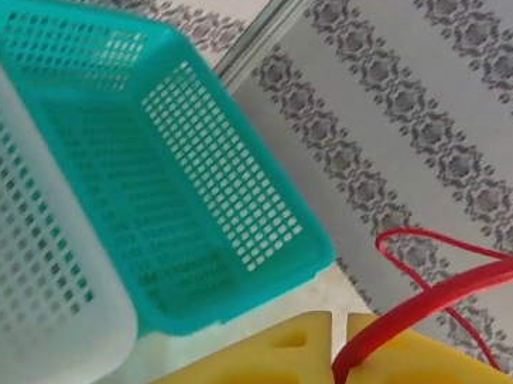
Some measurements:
<question>Still short of the white perforated plastic basket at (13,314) after the jaws advance 40 centimetres straight ahead?</question>
<answer>No.</answer>
<question>so is the white perforated plastic basket left of the tool tip or what</question>
<answer>Yes.</answer>
